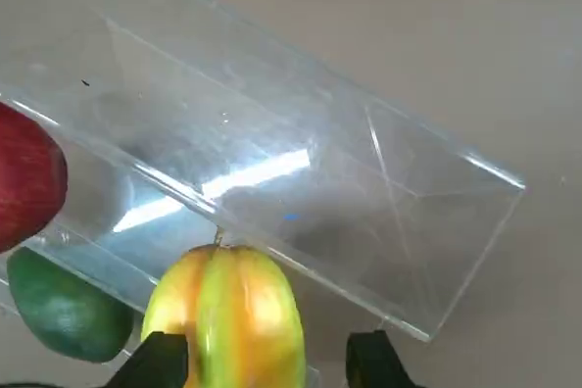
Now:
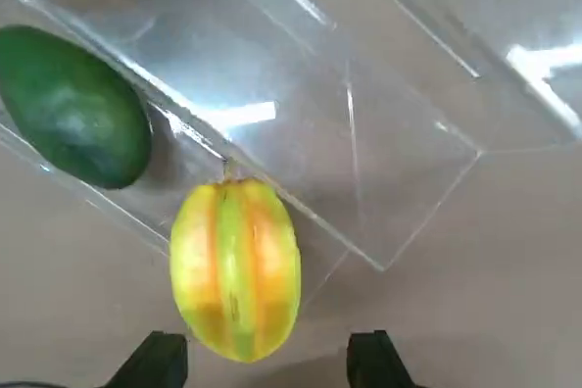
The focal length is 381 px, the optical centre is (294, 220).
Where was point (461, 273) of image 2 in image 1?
[437, 373]
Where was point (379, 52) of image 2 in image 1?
[321, 191]
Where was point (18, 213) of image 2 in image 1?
[49, 363]
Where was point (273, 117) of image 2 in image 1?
hidden
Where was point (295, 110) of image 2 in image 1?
hidden
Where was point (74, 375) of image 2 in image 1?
out of view
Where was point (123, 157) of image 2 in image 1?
[105, 340]
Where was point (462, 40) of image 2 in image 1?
[395, 167]
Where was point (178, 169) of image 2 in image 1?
hidden
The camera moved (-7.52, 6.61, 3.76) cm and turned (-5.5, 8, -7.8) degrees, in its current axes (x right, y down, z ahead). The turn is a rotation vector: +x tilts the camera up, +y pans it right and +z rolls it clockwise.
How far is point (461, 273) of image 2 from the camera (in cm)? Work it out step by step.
Match in image 1: (437, 373)
Lens distortion: small
Without the rotation = (437, 373) rotated by (5.5, -8, 7.8) degrees = (358, 340)
Shift in x = 358 - 461 = -103 px
Pixels from centre = 358 - 294 = 64 px
Depth = (focal length · move right - pixels from centre · move ahead) / shift = (381 · (-7.52) - 64 · 3.76) / (-103) = (-2865.12 - 240.64) / (-103) = -3105.76 / (-103) = 30.2 cm
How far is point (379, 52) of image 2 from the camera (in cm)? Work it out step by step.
Match in image 1: (321, 191)
Lens distortion: small
Without the rotation = (321, 191) rotated by (5.5, -8, 7.8) degrees = (274, 154)
Shift in x = 274 - 379 = -105 px
Pixels from centre = 274 - 294 = -20 px
Depth = (focal length · move right - pixels from centre · move ahead) / shift = (381 · (-7.52) - (-20) · 3.76) / (-105) = (-2865.12 - (-75.2)) / (-105) = -2789.92 / (-105) = 26.6 cm
